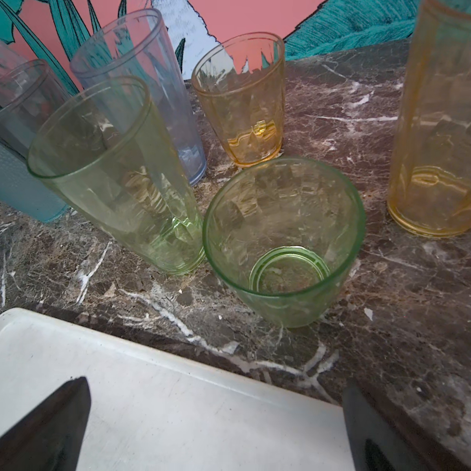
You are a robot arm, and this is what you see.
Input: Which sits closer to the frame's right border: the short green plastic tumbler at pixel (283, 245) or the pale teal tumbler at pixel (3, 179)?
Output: The short green plastic tumbler.
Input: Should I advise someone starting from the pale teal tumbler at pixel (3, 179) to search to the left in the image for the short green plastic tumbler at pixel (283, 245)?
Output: No.
